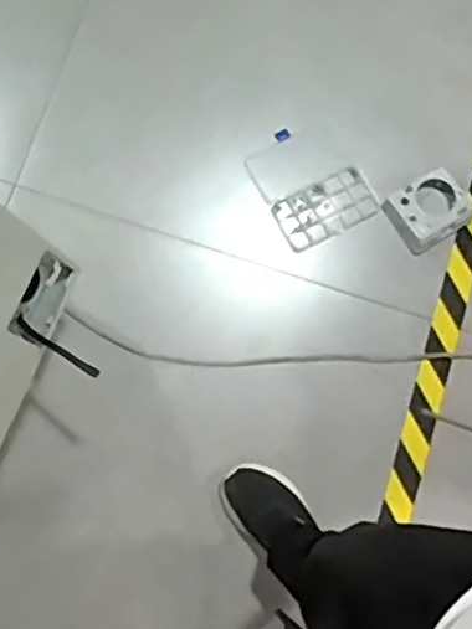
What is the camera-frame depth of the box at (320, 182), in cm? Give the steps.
Edge pixels: (281, 130), (340, 234)
Actual span across the line of sight ≈ 21.9 cm
Span in the image = sqrt((340 - 281)^2 + (234 - 130)^2) = 120 px
Focal length ≈ 730 px
Distance from the camera = focal length * actual span / span in the image = 730 * 21.9 / 120 = 133.2 cm
